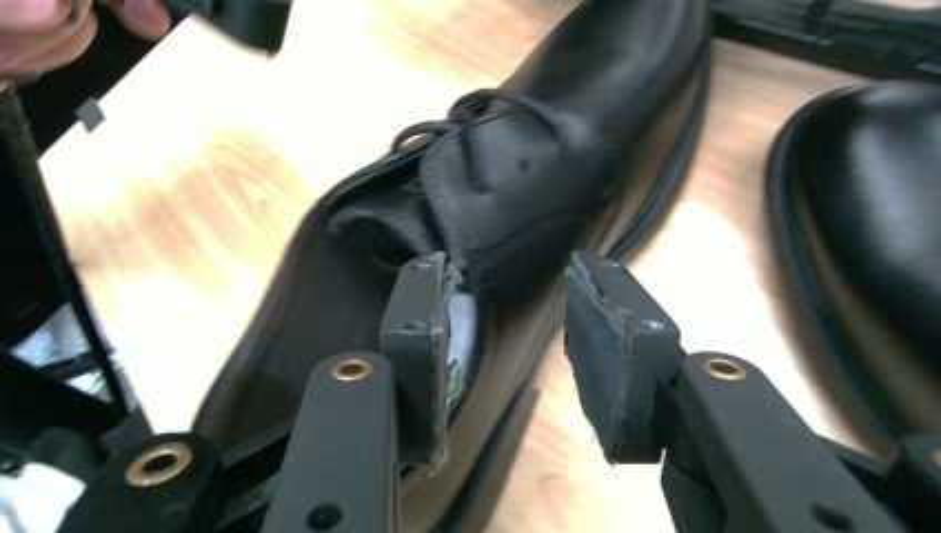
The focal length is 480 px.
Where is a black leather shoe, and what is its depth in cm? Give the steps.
Position in the image: (853, 169)
Endpoints: (854, 87), (854, 405)
Apparent size = 405 − 87 = 318 px
Physical size ≈ 10.7 cm
Distance = focal length × physical size / apparent size = 480 × 10.7 / 318 = 16.2 cm
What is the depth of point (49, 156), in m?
0.420
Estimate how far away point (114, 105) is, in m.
0.420
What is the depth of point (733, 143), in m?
0.217
